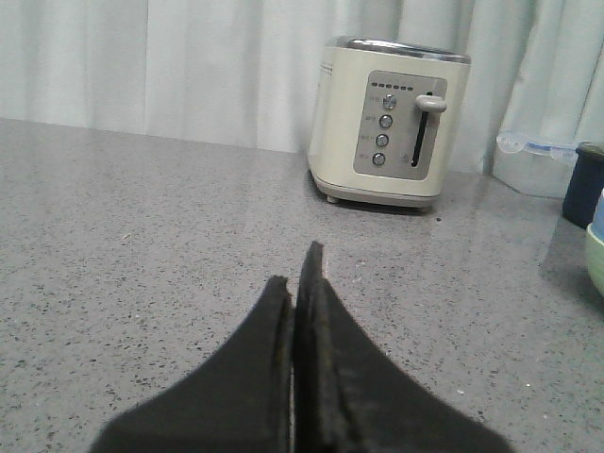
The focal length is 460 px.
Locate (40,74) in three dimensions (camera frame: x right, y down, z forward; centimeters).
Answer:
(-40.3, -20.1, 71.6)

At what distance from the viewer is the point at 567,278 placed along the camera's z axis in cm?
41.8

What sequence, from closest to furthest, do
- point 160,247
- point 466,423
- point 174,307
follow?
point 466,423, point 174,307, point 160,247

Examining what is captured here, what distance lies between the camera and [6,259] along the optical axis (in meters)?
0.329

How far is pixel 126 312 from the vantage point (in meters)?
0.285

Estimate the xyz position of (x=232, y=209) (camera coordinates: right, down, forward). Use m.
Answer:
(-0.073, 0.004, 0.481)

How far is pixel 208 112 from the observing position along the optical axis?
2.457ft

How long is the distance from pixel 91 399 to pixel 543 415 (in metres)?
0.227

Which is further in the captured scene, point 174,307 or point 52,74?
point 52,74

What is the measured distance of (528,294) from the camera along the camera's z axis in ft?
1.237

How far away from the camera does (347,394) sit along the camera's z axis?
0.216ft

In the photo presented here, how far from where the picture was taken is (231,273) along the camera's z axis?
0.348 m

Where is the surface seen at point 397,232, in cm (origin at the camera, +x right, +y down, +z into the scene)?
(9.7, 2.8, 47.4)

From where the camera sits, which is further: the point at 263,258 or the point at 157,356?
the point at 263,258

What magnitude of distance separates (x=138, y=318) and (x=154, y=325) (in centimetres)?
1.3

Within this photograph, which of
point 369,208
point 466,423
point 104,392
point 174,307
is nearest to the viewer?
point 466,423

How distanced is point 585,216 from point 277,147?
45.2 centimetres

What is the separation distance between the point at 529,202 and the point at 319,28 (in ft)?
1.322

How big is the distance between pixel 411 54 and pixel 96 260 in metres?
0.348

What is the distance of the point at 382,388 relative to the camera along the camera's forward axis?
0.069 meters

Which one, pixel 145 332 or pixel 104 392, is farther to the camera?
pixel 145 332

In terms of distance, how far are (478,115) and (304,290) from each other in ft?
2.366

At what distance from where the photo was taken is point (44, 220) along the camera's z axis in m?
0.399
